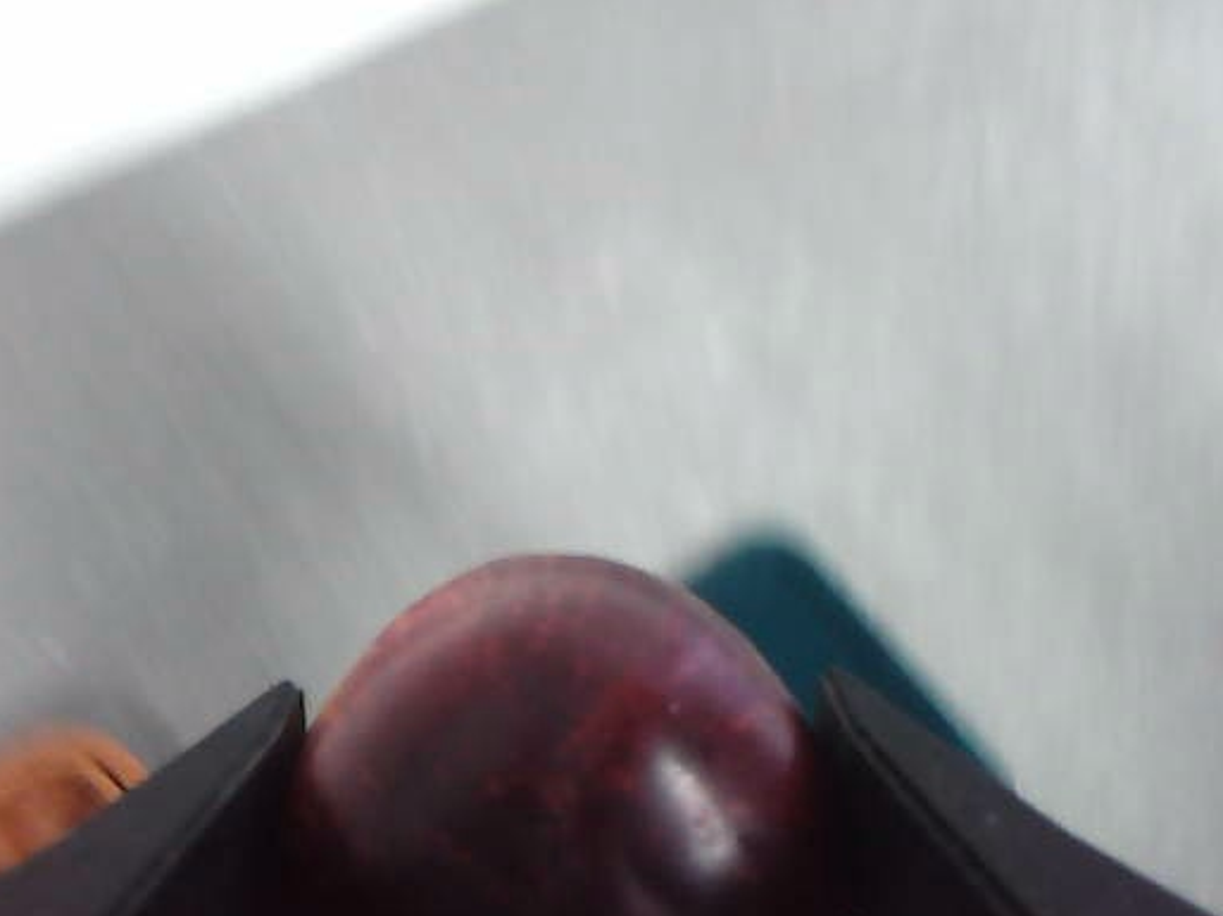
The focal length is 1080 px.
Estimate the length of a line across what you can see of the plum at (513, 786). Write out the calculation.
Real span ≈ 4.9 cm
Edge pixels: (296, 786), (814, 786)
Apparent span = 814 − 296 = 518 px
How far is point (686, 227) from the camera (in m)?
0.607
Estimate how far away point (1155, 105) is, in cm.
68.1
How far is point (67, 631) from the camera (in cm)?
47.0
